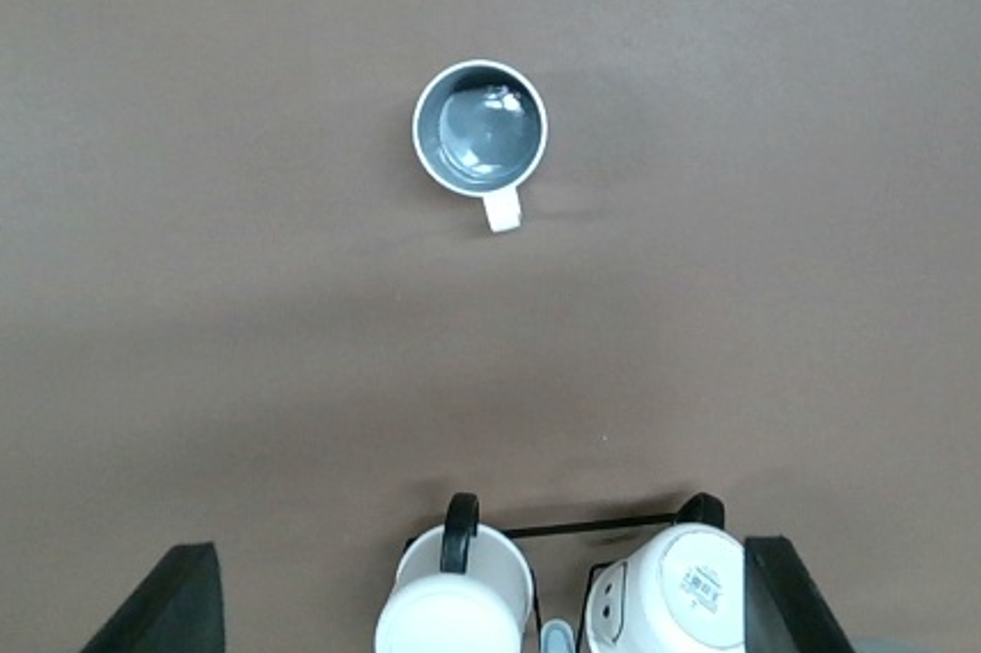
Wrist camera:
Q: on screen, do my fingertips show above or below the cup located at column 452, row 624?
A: above
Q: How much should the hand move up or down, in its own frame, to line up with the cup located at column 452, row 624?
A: 20.7cm down
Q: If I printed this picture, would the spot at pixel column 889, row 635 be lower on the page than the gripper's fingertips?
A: yep
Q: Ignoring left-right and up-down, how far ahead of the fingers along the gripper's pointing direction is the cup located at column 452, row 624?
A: 32.8cm
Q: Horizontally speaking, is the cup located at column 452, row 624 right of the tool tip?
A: nope
